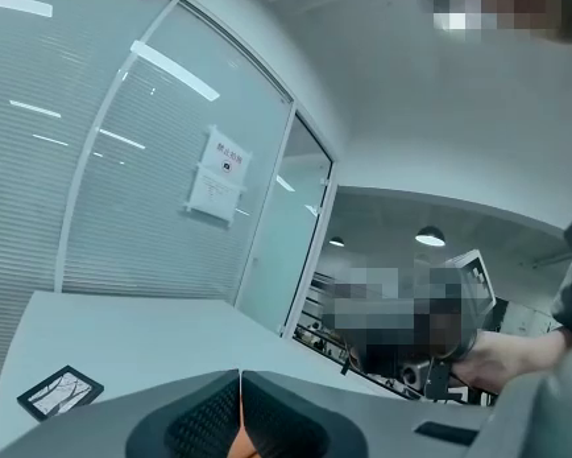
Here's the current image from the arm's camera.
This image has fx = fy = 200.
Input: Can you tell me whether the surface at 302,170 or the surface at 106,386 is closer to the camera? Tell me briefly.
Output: the surface at 106,386
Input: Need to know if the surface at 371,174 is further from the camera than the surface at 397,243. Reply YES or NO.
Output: NO
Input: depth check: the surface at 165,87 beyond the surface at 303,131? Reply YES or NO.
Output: NO
